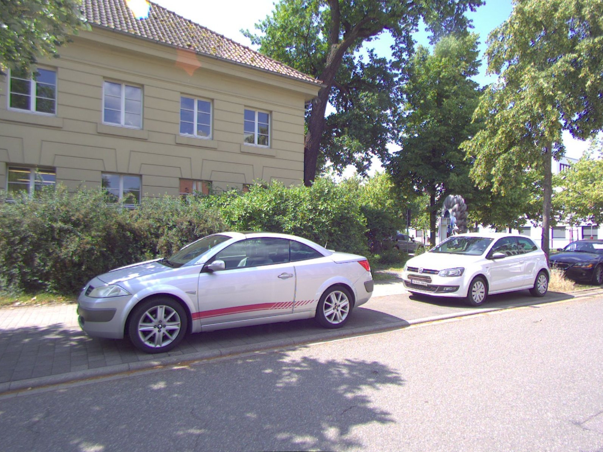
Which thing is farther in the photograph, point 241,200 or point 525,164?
point 525,164

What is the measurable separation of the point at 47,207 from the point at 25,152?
503 centimetres

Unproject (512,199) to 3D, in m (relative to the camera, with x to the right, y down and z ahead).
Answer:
(10.81, -1.29, 19.15)

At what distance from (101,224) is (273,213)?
14.6 feet

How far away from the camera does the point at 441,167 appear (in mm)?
21547

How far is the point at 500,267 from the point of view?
7943 millimetres

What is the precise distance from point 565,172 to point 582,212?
305 cm

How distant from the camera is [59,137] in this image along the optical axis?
12.0 m

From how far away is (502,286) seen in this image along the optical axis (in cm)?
801

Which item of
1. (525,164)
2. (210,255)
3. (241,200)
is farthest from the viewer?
(525,164)

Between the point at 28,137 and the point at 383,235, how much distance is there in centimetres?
1404

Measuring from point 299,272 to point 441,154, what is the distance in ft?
58.8

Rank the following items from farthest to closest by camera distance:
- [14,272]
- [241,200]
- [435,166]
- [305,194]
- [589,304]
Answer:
[435,166] > [305,194] > [241,200] > [589,304] > [14,272]

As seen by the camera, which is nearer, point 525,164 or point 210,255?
point 210,255

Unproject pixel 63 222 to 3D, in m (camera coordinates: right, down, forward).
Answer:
(-5.08, -0.08, 7.87)

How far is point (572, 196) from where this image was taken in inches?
1010

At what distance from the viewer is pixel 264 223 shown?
34.1ft

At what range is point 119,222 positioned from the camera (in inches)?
329

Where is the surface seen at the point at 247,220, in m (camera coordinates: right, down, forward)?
(-1.53, -0.15, 10.54)

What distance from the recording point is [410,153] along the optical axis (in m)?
21.3

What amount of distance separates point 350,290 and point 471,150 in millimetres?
8855

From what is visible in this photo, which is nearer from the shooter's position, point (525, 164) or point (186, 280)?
point (186, 280)

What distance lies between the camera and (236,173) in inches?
599
